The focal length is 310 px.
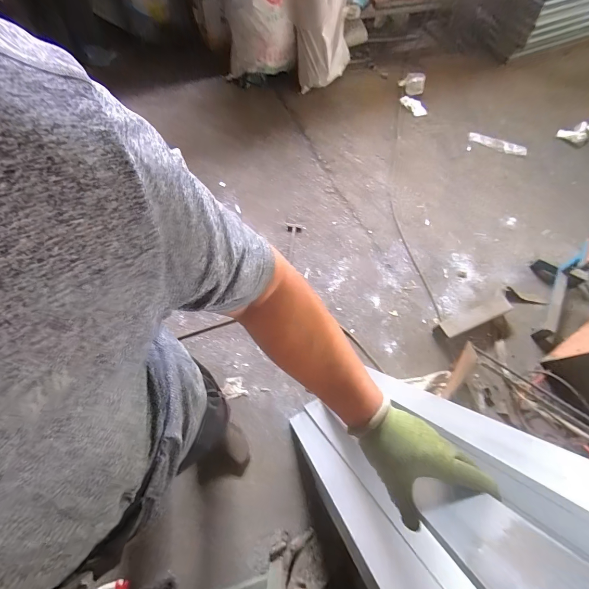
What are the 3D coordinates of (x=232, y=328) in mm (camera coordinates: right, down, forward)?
(-288, 157, 1454)

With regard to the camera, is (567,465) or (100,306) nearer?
(100,306)

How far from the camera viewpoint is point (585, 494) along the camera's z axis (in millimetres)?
377

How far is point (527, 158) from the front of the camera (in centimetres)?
180.0

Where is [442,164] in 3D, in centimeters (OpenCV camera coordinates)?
(88.3, -77.5, 185.7)

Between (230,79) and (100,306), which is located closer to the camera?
(100,306)

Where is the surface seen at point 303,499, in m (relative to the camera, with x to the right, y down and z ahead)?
(0.034, 0.761, 1.154)

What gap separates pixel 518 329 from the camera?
1424mm

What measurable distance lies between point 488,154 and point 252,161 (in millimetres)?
1436

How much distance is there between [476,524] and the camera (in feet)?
1.060

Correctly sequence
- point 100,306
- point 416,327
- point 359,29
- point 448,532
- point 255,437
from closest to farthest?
point 100,306 → point 448,532 → point 255,437 → point 416,327 → point 359,29

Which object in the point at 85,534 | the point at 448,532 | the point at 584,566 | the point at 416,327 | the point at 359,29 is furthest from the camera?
the point at 359,29

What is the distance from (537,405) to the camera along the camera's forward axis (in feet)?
4.129

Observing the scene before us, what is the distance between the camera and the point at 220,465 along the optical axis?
1162 millimetres

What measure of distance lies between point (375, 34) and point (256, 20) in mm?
866

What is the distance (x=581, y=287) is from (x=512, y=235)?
39.4 cm

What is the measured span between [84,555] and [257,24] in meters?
2.604

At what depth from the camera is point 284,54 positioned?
2131 millimetres

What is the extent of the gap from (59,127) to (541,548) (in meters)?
0.476

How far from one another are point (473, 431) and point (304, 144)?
6.249 feet

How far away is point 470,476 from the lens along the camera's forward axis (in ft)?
1.219

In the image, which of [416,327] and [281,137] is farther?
[281,137]

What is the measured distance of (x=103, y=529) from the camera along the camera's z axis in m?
0.313
